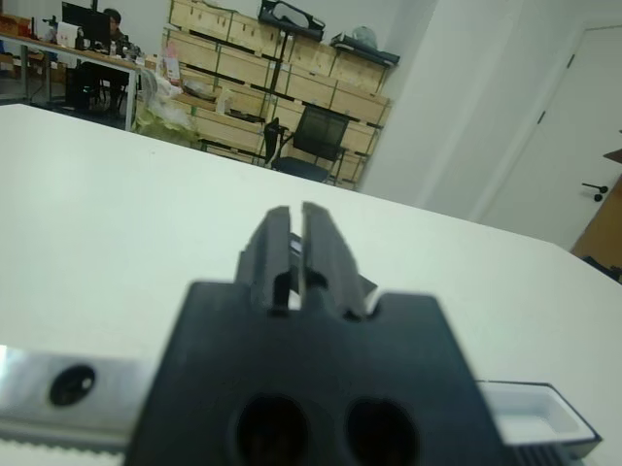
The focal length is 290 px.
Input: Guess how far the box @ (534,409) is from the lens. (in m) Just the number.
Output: 0.21
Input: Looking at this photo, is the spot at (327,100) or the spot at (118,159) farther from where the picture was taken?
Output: spot at (327,100)
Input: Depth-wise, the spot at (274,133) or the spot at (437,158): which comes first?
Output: spot at (274,133)
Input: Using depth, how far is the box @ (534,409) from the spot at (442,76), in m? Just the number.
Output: 2.96
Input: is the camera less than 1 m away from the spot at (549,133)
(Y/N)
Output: N
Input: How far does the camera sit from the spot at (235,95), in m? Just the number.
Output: 2.82
